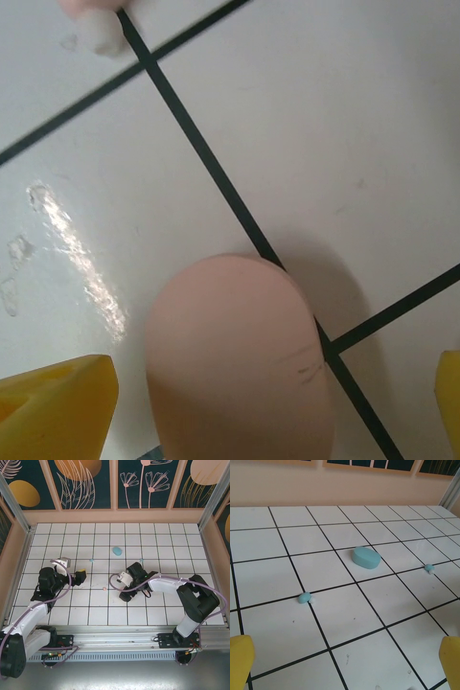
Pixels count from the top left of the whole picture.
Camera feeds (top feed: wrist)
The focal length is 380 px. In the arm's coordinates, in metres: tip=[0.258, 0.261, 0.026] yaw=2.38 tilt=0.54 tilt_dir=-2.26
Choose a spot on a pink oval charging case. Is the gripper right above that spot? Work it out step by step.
Pink oval charging case: pixel (239, 369)
Spot straight below the gripper: (275, 373)
Error right in the image ≈ -0.008 m
Error up in the image ≈ 0.003 m
Image right, in the arm's axes = (cos(yaw), sin(yaw)) = (cos(2.38), sin(2.38)) = (-0.724, 0.690)
Image up, in the arm's axes = (-sin(yaw), cos(yaw)) = (-0.690, -0.724)
Move = error right * image right + error up * image up = -0.008 * (-0.724, 0.690) + 0.003 * (-0.690, -0.724) = (0.004, -0.008) m
Target = tip + move = (0.258, 0.261) + (0.004, -0.008) = (0.262, 0.253) m
Distance to move = sqrt(0.004^2 + (-0.008)^2) = 0.009 m
Lined up (within 0.02 m)? 0.009 < 0.02, so yes
